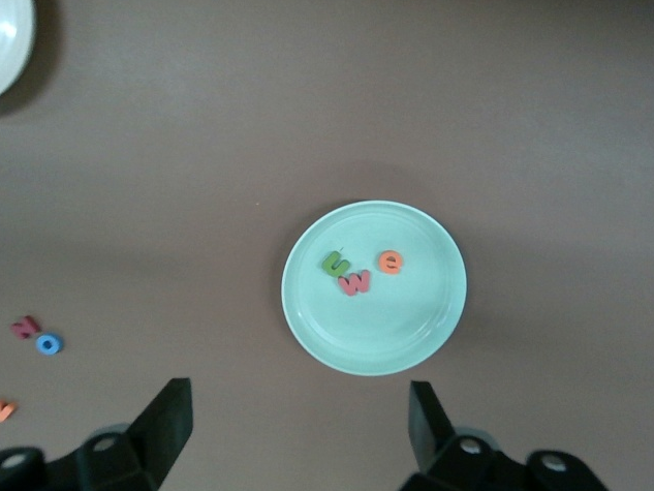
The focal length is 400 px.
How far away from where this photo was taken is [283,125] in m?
0.41

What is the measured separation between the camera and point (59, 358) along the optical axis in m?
0.48

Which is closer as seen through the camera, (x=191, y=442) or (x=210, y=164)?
(x=210, y=164)

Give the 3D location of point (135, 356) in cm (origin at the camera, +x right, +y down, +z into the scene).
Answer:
(-22.9, 13.2, 47.6)

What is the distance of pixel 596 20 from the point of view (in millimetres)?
389

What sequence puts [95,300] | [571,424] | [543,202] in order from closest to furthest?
[543,202] < [95,300] < [571,424]

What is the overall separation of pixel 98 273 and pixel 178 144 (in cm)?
17.5

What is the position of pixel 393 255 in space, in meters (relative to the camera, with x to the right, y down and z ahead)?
(0.072, 0.011, 0.436)

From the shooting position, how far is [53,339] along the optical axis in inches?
18.28

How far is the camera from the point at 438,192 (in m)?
0.43

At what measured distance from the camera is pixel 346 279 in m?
0.45

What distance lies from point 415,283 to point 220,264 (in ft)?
0.72

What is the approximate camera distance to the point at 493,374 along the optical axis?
480 mm

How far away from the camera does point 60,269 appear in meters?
0.45

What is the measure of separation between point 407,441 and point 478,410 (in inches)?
3.84

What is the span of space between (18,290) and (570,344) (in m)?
0.65

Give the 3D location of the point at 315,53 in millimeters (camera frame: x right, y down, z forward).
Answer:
(-11, -191, 397)

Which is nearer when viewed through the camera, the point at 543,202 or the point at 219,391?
the point at 543,202

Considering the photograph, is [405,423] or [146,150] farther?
[405,423]

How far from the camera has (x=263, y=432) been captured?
501 mm

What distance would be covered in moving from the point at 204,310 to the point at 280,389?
13.4 centimetres

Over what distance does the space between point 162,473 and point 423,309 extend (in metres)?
0.37

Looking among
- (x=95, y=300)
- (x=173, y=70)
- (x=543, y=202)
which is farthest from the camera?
(x=95, y=300)
